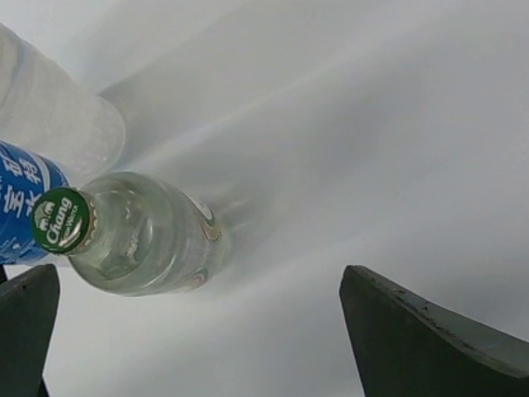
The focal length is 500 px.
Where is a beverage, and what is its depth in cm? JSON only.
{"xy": [133, 235], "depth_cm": 22.3}
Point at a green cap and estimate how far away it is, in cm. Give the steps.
Pixel: (62, 212)
Opposite edges: (62, 188), (62, 253)
Apparent span = 253 - 188 = 65 px
Real span: about 2.6 cm
Distance from the camera = focal length * real span / apparent span = 500 * 2.6 / 65 = 20.0 cm
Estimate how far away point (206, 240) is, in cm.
28.2
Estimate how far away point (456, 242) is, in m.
0.306
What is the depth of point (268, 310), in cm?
33.5
